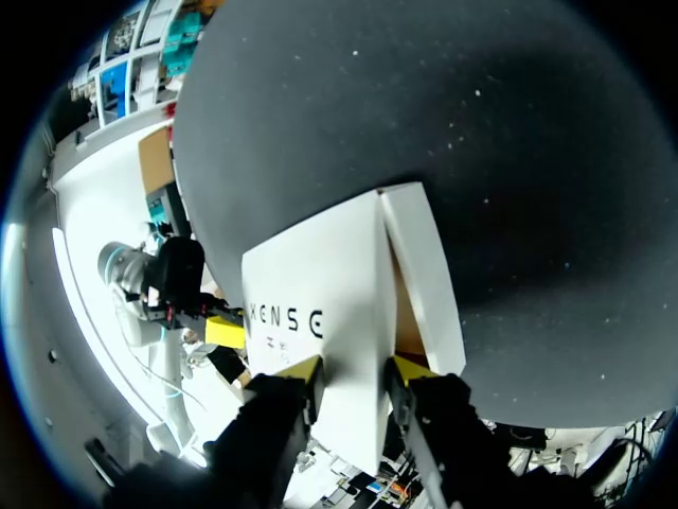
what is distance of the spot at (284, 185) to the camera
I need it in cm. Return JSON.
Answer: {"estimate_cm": 19.0}
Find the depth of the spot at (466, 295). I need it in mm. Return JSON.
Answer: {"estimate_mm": 129}
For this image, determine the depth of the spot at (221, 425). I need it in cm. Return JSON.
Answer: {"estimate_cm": 219.5}
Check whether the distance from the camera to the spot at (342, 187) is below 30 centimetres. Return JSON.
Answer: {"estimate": true}
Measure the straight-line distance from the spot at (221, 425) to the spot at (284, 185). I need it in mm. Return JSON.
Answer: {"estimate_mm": 3563}
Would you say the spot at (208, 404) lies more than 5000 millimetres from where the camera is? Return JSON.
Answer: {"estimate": false}
